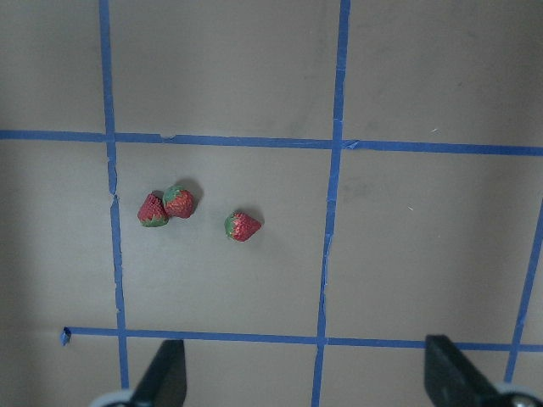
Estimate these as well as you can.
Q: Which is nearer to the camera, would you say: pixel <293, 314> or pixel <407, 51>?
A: Going with pixel <407, 51>.
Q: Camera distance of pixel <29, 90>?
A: 411 mm, roughly.
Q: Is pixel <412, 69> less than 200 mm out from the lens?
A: no
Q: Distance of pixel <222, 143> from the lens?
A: 422 mm from the camera.
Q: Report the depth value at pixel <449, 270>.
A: Maybe 451 mm.
